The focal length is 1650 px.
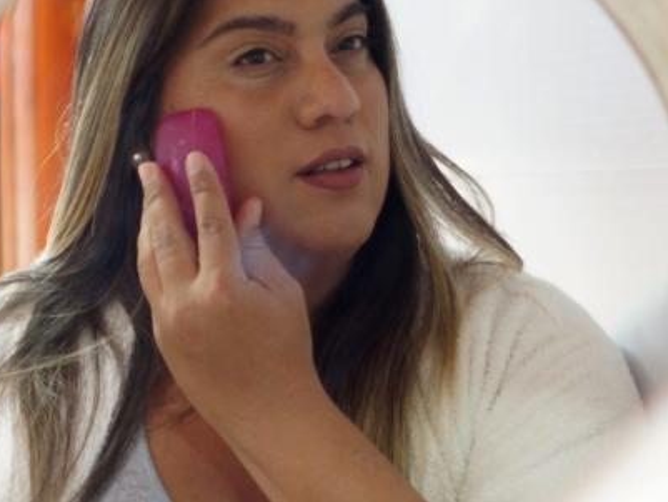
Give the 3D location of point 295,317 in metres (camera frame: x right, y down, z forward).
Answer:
(-0.02, 0.04, 0.90)

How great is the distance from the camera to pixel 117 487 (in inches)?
34.9

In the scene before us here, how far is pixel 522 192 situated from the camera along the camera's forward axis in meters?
0.92

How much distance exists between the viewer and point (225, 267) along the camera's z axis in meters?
0.89

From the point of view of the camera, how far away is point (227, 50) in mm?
883

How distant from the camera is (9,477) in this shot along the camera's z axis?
2.89ft

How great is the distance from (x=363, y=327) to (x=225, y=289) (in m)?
0.08

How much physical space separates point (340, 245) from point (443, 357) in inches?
3.4

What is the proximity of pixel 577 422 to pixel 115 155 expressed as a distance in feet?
0.98

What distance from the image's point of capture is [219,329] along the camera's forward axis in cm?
89

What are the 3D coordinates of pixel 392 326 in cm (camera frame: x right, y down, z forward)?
(3, 4, 91)

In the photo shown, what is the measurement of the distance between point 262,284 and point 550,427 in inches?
7.3

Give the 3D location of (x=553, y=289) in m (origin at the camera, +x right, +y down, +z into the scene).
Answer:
(0.12, 0.02, 0.93)

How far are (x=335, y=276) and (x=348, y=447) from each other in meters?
0.09

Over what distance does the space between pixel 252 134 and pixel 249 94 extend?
0.02 m

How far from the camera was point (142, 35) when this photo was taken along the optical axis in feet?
2.88

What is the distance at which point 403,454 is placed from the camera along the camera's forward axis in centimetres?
90

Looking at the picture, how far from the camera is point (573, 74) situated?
92 centimetres
